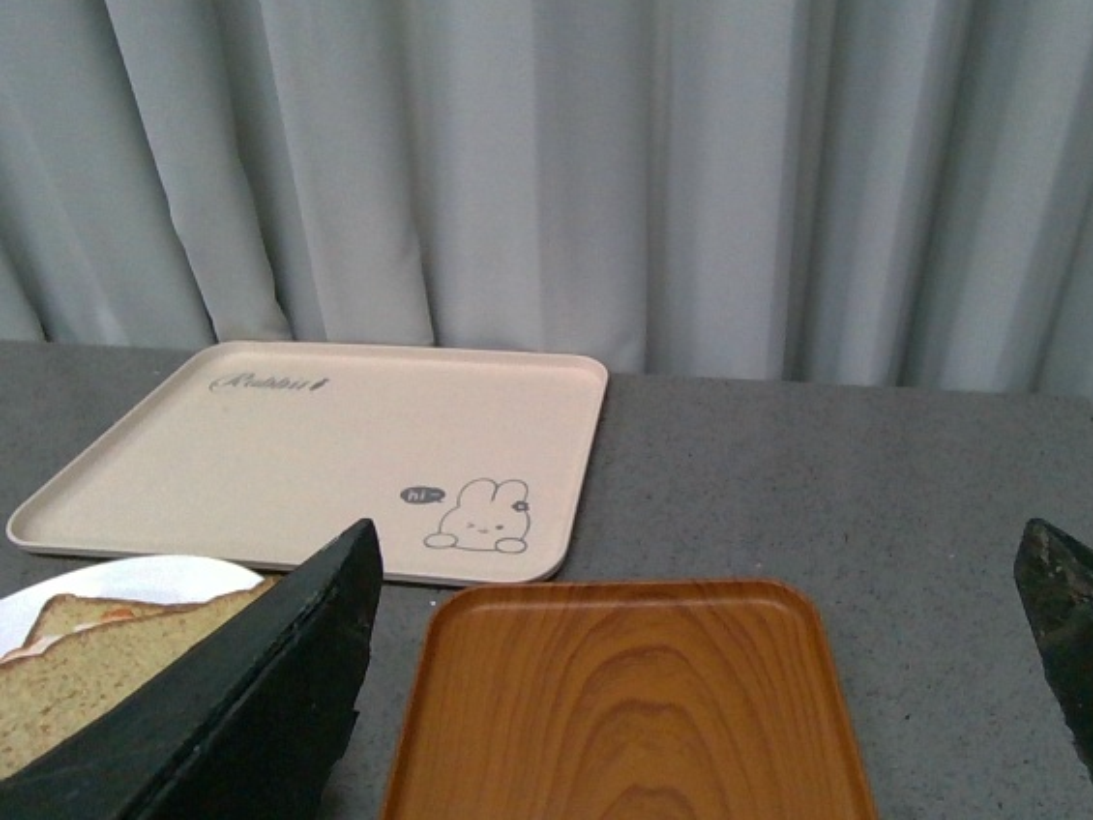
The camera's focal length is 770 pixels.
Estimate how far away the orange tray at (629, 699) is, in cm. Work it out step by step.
Actual size ≈ 22.5 cm
Edges: (411, 700), (842, 700)
Apparent size = 842 - 411 = 431 px
Depth = focal length × actual size / apparent size = 770 × 22.5 / 431 = 40.2 cm
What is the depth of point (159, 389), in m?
0.657
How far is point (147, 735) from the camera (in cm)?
6.4
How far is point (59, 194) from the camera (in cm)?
64.5
